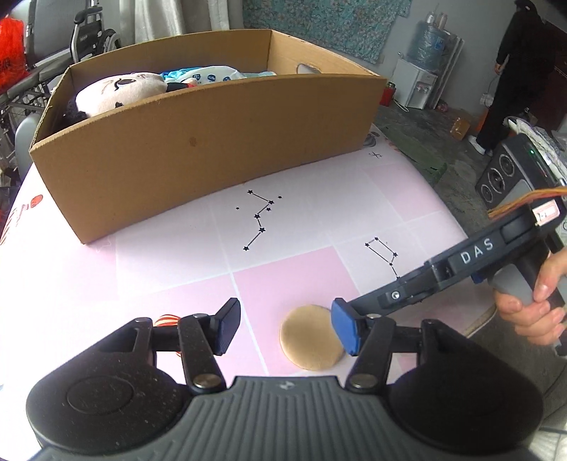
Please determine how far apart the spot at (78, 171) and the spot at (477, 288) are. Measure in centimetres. Around 40.8 cm.
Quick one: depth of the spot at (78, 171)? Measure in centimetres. About 15.3 cm from the camera.
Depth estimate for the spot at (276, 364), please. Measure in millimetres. Depth: 182 mm.
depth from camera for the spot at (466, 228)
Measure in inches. That's 40.4 in.
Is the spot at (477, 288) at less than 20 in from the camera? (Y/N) Y
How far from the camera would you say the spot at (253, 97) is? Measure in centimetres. Its depth is about 20.9 cm.
